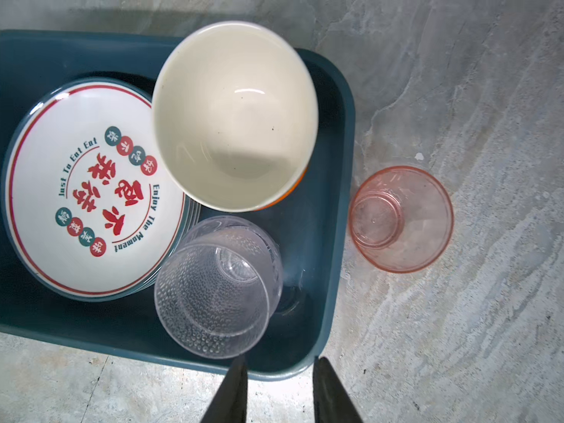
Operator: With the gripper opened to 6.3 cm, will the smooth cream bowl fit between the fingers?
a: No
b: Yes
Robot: a
